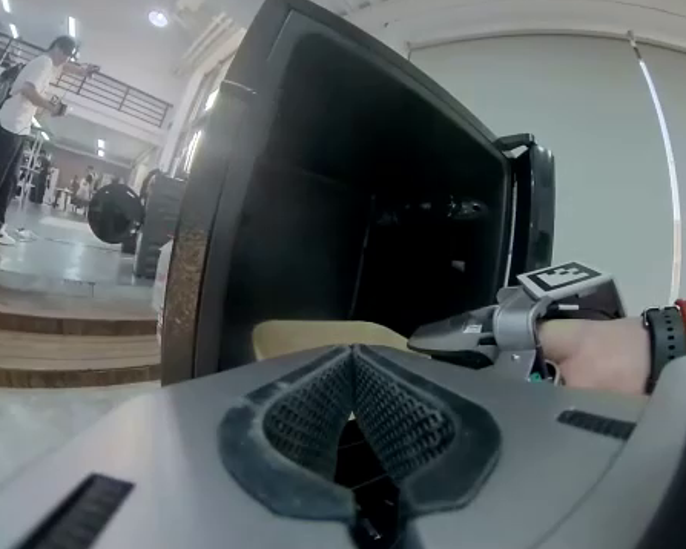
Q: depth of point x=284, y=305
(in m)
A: 0.538 meters
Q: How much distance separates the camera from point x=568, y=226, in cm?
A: 96.2 centimeters
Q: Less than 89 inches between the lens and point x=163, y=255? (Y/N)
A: Y
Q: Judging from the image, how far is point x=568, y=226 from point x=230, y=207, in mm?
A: 1576 millimeters
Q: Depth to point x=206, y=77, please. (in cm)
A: 439.2 centimeters
